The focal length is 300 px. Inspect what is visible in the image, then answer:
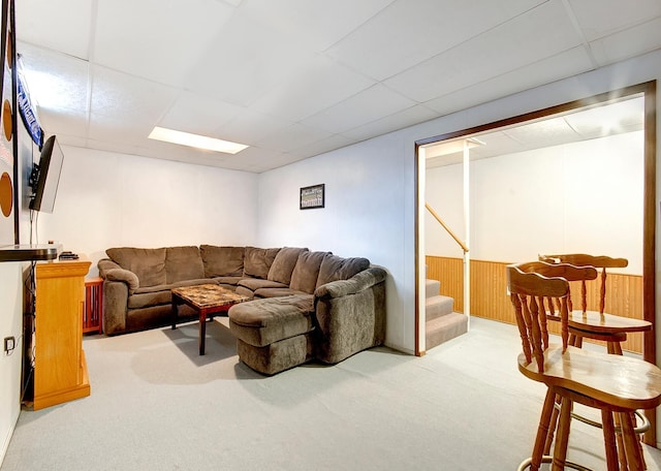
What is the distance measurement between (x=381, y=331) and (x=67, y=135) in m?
4.43

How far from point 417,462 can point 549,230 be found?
3.59 m

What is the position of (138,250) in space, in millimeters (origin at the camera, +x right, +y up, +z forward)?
(-2805, -219, 4422)

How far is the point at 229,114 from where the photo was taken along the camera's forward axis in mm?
2977

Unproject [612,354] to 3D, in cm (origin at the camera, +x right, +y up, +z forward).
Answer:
(152, -64, 163)

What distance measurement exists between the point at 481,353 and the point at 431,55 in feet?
9.55

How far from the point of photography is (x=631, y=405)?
3.58ft

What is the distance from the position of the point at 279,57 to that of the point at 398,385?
2656 mm

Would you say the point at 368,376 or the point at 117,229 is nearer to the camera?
the point at 368,376

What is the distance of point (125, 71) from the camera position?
2.17 metres

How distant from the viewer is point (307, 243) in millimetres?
4770

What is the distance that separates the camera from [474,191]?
4.76 m

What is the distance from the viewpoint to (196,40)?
5.97 ft

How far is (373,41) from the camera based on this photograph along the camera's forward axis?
1.81 meters

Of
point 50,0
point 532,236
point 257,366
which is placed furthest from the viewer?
point 532,236

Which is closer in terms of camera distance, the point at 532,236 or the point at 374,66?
the point at 374,66

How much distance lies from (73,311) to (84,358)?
85 cm

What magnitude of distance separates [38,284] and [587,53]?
13.1 feet

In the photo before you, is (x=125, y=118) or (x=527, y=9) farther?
(x=125, y=118)

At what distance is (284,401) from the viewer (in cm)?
227

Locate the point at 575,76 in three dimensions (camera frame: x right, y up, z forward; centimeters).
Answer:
(177, 114, 218)

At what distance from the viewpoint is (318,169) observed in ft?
14.9

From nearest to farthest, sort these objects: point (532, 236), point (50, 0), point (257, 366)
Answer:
1. point (50, 0)
2. point (257, 366)
3. point (532, 236)
